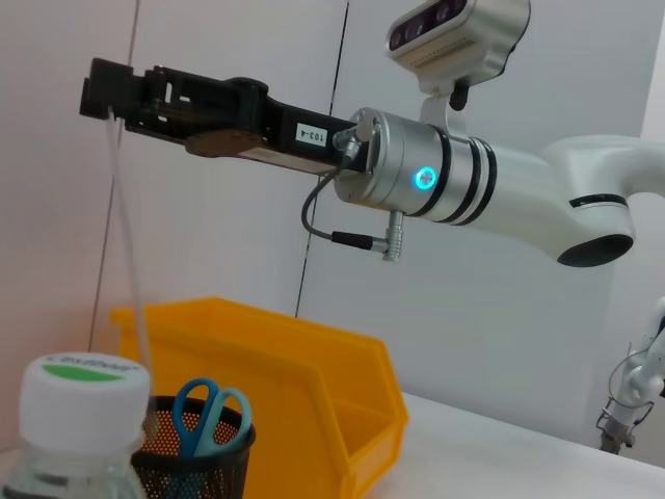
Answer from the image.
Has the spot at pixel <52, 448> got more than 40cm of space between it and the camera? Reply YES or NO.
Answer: NO.
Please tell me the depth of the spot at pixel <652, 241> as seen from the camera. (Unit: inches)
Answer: Roughly 91.2in.
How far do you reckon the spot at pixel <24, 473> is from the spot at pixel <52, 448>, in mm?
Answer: Roughly 12mm.
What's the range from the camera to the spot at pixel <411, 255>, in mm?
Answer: Roughly 864mm.
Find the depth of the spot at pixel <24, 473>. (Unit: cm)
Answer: Roughly 16.0cm.
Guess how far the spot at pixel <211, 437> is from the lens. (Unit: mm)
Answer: Roughly 340mm.
